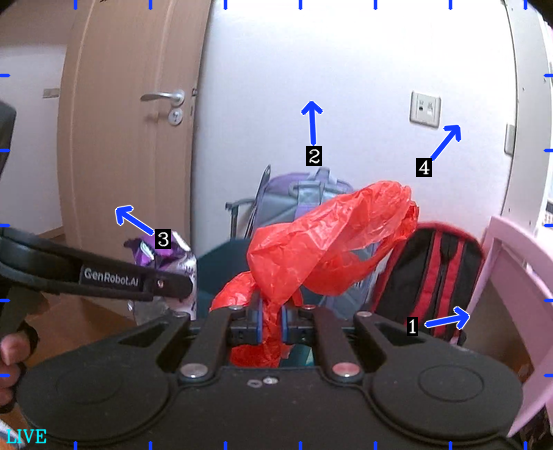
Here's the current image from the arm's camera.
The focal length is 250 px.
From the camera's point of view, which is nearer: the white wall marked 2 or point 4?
Point 4 is nearer the lens.
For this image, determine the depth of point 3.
Estimated at 89.5 centimetres.
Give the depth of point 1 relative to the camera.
Approximately 53.4 centimetres.
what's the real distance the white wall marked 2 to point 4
The distance is about 41.9 centimetres.
